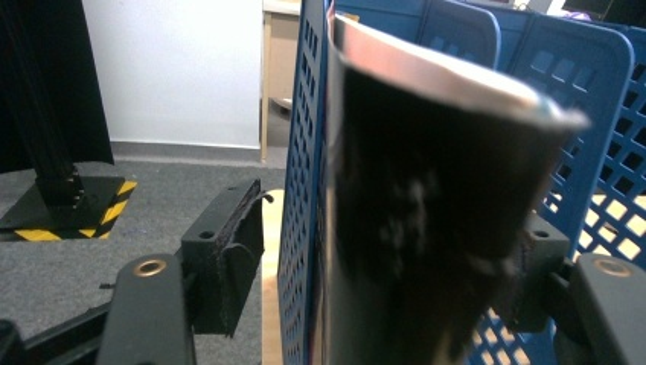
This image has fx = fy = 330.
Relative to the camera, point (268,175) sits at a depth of 5 feet.
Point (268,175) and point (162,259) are 5 feet apart.
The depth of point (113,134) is 5 feet.
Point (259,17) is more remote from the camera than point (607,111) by 4 feet.
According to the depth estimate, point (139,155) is 5 feet from the camera.
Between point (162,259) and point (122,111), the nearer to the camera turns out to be point (162,259).
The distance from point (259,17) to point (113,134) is 3 feet.
